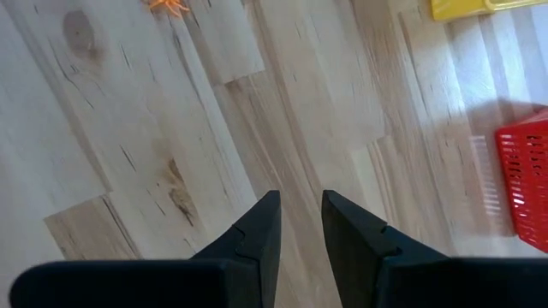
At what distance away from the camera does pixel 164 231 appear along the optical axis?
7.81 inches

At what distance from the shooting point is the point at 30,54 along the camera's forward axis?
0.170 metres

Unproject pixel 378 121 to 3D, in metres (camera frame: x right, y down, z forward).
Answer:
(0.086, -0.028, 0.244)

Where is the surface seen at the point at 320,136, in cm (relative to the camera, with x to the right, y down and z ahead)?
(3.4, -1.5, 22.9)

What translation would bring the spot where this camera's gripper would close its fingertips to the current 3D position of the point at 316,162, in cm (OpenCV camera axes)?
(2.0, -1.1, 12.0)

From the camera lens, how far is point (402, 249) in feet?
0.206

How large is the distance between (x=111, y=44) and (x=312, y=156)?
0.164 metres

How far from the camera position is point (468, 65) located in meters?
0.270

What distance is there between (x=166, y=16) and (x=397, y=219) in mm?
251

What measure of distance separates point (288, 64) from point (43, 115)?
0.169 metres

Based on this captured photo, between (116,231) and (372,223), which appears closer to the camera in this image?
(372,223)

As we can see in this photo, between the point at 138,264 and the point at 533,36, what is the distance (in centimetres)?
40.7

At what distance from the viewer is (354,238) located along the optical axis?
0.074m

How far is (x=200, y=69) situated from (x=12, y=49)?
0.363 feet

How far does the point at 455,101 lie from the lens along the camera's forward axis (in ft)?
0.876

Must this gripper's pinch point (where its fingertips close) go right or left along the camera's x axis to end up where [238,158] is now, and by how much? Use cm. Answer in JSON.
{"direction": "left", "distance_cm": 4.1}

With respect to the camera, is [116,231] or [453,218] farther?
[453,218]

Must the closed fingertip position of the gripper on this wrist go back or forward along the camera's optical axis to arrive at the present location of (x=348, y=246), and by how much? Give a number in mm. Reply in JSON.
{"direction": "back", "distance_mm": 32}

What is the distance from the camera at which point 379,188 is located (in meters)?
0.248

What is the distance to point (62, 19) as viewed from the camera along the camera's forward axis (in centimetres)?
17.4

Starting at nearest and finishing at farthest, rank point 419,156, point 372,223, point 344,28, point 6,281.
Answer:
point 372,223
point 6,281
point 344,28
point 419,156

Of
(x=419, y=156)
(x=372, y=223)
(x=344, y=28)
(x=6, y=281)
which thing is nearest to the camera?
(x=372, y=223)

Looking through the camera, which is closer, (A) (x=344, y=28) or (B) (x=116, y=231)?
(B) (x=116, y=231)

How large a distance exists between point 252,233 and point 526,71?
364mm

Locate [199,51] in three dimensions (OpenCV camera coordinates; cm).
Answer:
(-5.8, -7.3, 19.9)

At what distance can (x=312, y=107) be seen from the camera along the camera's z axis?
0.740 ft

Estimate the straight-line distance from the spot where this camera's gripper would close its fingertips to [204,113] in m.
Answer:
0.123
